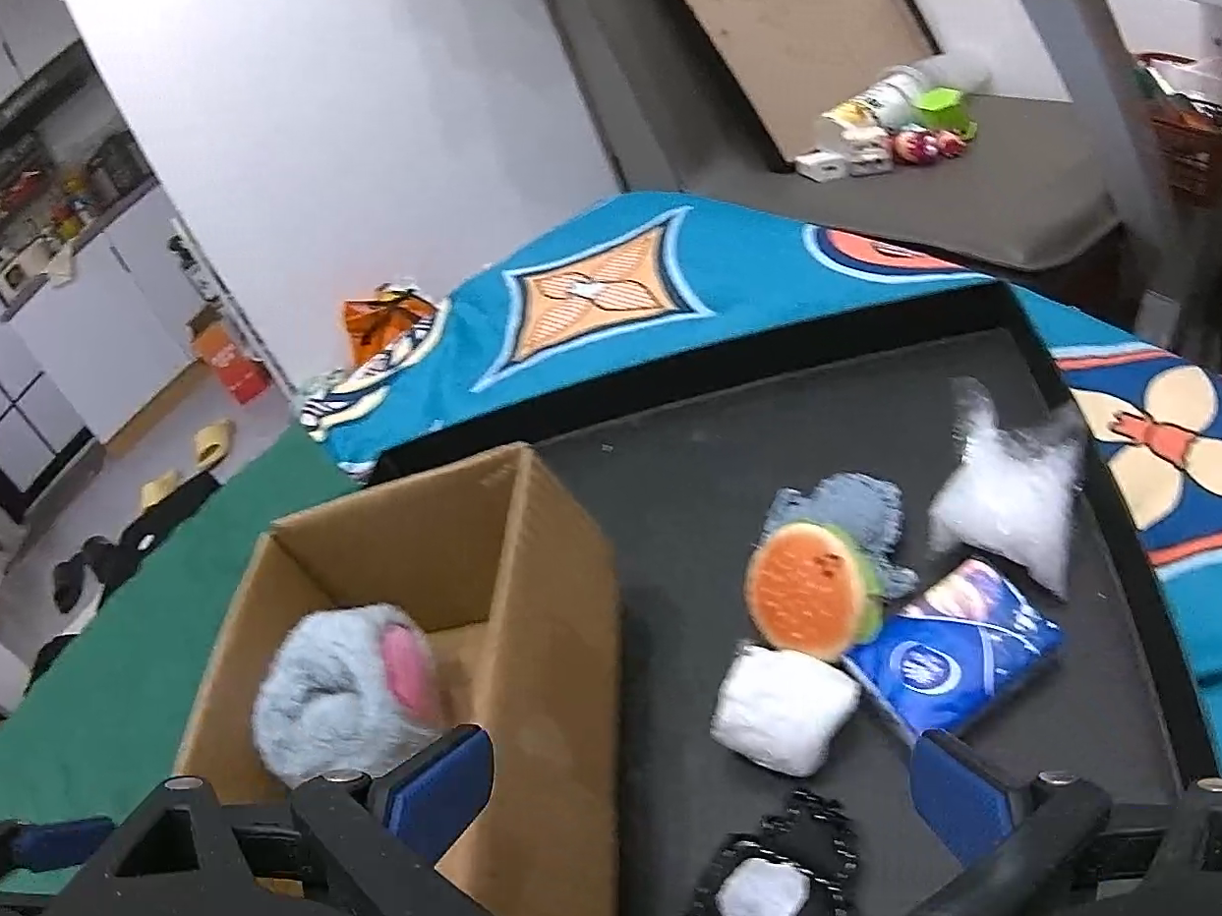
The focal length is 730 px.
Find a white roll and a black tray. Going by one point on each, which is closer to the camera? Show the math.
White roll: at (782, 713), depth ~ 25.8 cm
Black tray: at (699, 491), depth ~ 38.2 cm
Comparison: 25.8 < 38.2
Closer: white roll
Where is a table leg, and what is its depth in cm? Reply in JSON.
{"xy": [1101, 108], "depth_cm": 36.3}
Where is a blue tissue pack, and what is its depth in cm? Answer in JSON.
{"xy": [958, 662], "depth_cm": 25.6}
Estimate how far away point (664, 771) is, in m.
0.29
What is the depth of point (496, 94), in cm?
136.4
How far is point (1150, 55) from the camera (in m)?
0.50
